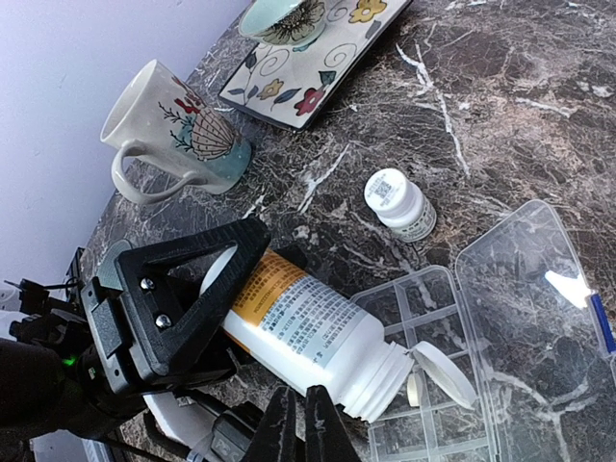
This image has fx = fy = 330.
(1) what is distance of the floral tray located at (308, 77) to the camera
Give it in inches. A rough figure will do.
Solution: The floral tray located at (308, 77) sits about 13 in away.
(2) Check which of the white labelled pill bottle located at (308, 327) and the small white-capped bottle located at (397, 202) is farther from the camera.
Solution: It would be the small white-capped bottle.
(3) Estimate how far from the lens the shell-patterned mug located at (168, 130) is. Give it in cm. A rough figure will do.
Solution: Around 26 cm.
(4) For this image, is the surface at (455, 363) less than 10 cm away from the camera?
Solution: No
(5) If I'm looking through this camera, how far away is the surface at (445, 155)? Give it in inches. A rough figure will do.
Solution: Looks like 8 in.
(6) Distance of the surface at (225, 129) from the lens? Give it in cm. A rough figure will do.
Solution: 31 cm, roughly.
